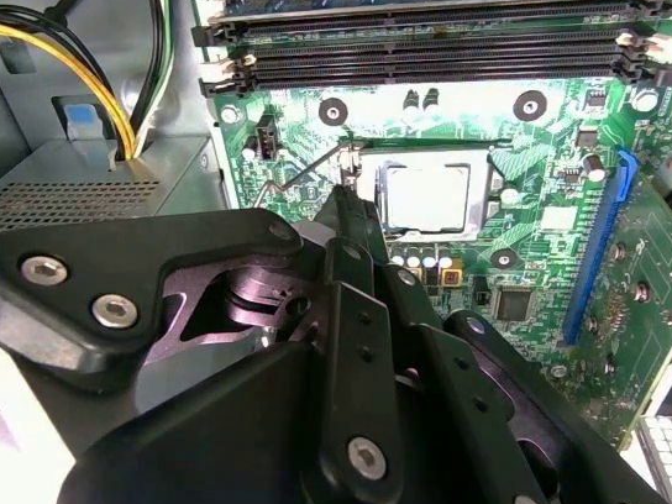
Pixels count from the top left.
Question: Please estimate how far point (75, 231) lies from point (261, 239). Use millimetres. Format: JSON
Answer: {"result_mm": 38}

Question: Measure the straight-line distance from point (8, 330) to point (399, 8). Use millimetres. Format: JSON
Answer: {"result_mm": 130}

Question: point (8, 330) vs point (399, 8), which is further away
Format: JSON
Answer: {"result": "point (399, 8)"}

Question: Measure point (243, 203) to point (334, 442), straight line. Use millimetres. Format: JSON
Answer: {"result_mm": 181}

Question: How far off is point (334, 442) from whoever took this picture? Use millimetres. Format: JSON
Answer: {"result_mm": 63}

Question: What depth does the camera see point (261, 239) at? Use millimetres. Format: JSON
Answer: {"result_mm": 107}

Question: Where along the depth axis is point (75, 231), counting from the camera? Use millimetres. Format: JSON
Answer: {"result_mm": 80}

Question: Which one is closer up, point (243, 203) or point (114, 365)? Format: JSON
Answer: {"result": "point (114, 365)"}

